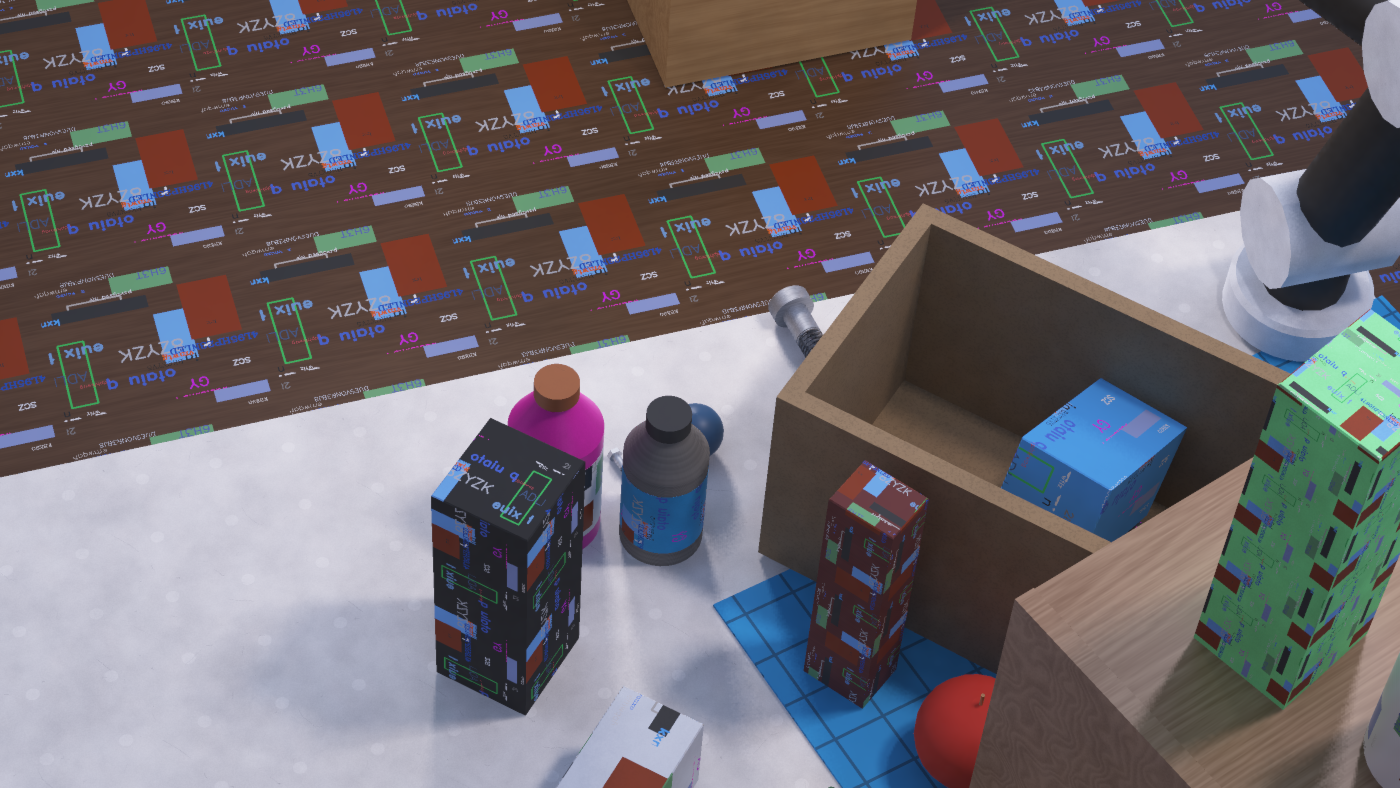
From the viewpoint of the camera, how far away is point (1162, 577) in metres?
1.55

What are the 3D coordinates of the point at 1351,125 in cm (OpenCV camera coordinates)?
(43.3, -17.9, 192.2)

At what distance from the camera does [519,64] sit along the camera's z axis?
3.14 m

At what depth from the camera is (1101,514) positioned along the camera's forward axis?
1.84m

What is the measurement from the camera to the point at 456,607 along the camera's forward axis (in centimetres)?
182.9

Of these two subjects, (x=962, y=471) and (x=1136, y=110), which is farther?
(x=1136, y=110)

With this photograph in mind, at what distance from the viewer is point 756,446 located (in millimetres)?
2033

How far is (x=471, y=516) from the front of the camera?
174.3cm

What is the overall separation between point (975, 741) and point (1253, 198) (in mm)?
489

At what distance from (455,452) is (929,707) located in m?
0.40

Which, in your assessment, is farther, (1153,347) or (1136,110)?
(1136,110)

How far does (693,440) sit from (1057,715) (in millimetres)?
417

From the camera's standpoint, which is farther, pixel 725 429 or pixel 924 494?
pixel 725 429

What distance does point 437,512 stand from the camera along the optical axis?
1.76 metres

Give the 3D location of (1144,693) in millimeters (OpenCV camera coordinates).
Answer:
(232, 156, 1505)

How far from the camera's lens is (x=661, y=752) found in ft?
5.88

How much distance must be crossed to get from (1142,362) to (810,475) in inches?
9.40
